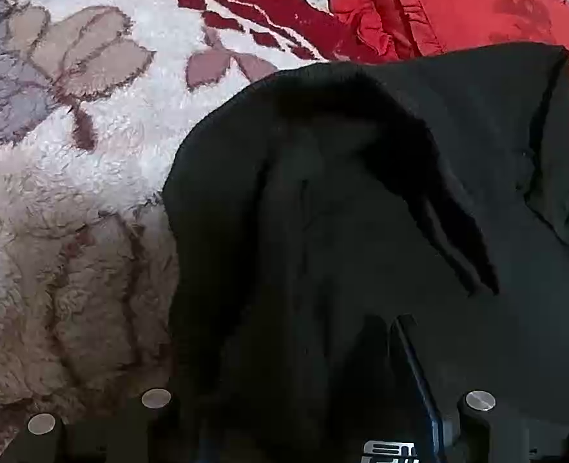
Check which of the black pants @ <361, 221> and the spot at <178, 357> is farther from the camera.
The black pants @ <361, 221>
Next: depth of the spot at <188, 1> minus depth of the spot at <104, 31>. Roughly is fine.
6 cm
What's the distance to the spot at <180, 113> from the camera position? Roughly is fine.
17 cm
